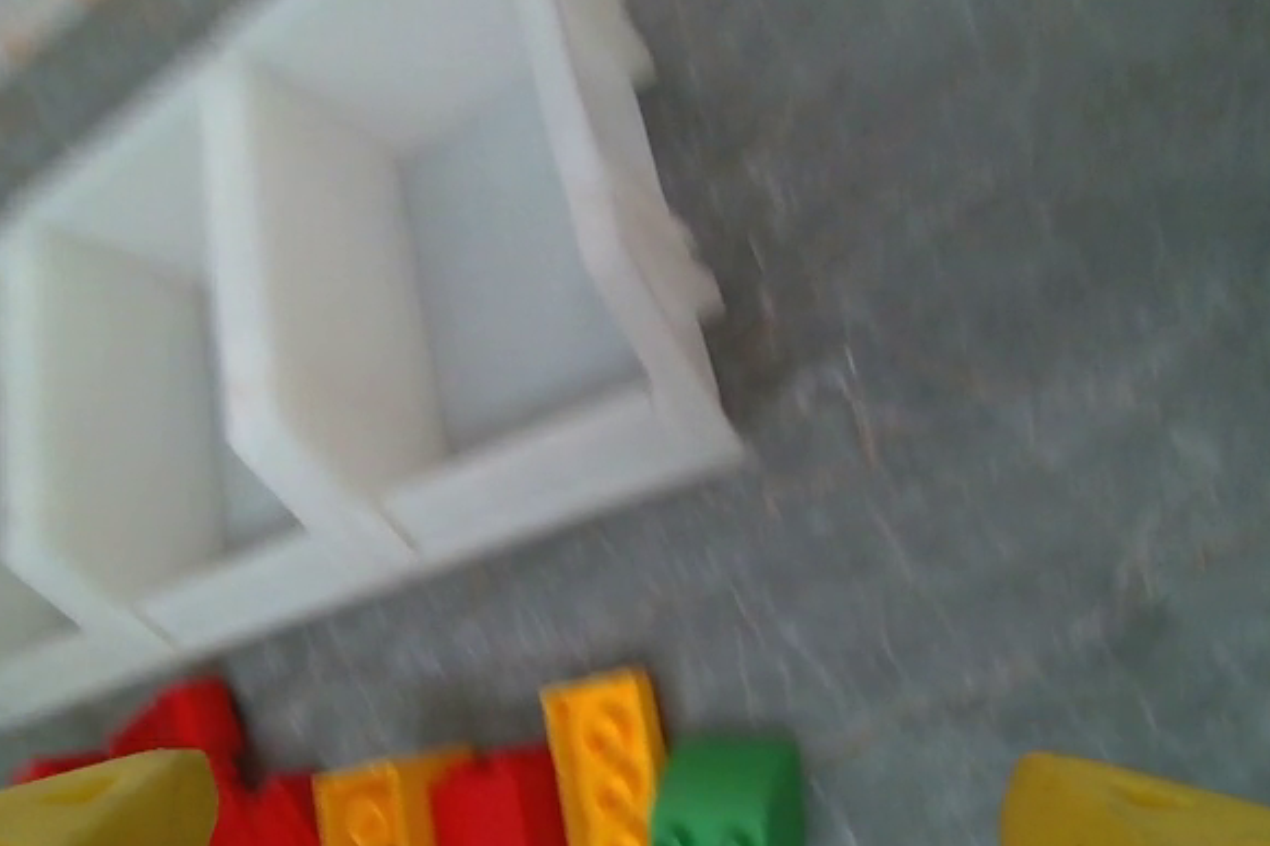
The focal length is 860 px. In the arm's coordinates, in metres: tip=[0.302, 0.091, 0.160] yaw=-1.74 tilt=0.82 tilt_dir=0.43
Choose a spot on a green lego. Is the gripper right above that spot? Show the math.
Green lego: pixel (726, 812)
Going straight down, the gripper lands at: (910, 706)
Offset right in the picture: about -0.040 m
Offset up in the picture: about -0.025 m
Picture right, in the arm's axes = (cos(yaw), sin(yaw)) = (cos(-1.74), sin(-1.74)) = (-0.168, -0.986)
Picture up, in the arm's axes = (-sin(yaw), cos(yaw)) = (0.986, -0.168)
Move = offset right * picture right + offset up * picture up = -0.040 * (-0.168, -0.986) + (-0.025) * (0.986, -0.168) = (-0.018, 0.044) m
Goal = tip + move = (0.302, 0.091) + (-0.018, 0.044) = (0.284, 0.135) m
Distance to move = sqrt((-0.018)^2 + 0.044^2) = 0.048 m
Lined up (within 0.02 m)? 0.048 >= 0.02, so no
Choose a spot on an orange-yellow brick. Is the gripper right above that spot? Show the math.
Orange-yellow brick: pixel (602, 720)
Going straight down, the gripper lands at: (910, 706)
Offset right in the picture: about -0.081 m
Offset up in the picture: about -0.006 m
Picture right, in the arm's axes = (cos(yaw), sin(yaw)) = (cos(-1.74), sin(-1.74)) = (-0.168, -0.986)
Picture up, in the arm's axes = (-sin(yaw), cos(yaw)) = (0.986, -0.168)
Move = offset right * picture right + offset up * picture up = -0.081 * (-0.168, -0.986) + (-0.006) * (0.986, -0.168) = (0.008, 0.081) m
Goal = tip + move = (0.302, 0.091) + (0.008, 0.081) = (0.310, 0.172) m
Distance to move = sqrt(0.008^2 + 0.081^2) = 0.081 m
Lined up (within 0.02 m)? 0.081 >= 0.02, so no
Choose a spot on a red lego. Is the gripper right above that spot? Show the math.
Red lego: pixel (499, 823)
Going straight down, the gripper lands at: (910, 706)
Offset right in the picture: about -0.104 m
Offset up in the picture: about -0.033 m
Picture right, in the arm's axes = (cos(yaw), sin(yaw)) = (cos(-1.74), sin(-1.74)) = (-0.168, -0.986)
Picture up, in the arm's axes = (-sin(yaw), cos(yaw)) = (0.986, -0.168)
Move = offset right * picture right + offset up * picture up = -0.104 * (-0.168, -0.986) + (-0.033) * (0.986, -0.168) = (-0.015, 0.108) m
Goal = tip + move = (0.302, 0.091) + (-0.015, 0.108) = (0.287, 0.199) m
Distance to move = sqrt((-0.015)^2 + 0.108^2) = 0.109 m
Lined up (within 0.02 m)? 0.109 >= 0.02, so no
